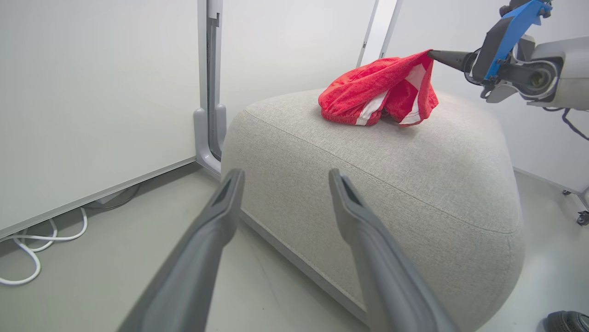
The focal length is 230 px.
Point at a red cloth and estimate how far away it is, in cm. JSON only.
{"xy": [387, 84], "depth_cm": 37.2}
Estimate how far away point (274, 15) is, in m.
0.767
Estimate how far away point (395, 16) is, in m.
1.257
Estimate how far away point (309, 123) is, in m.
0.422
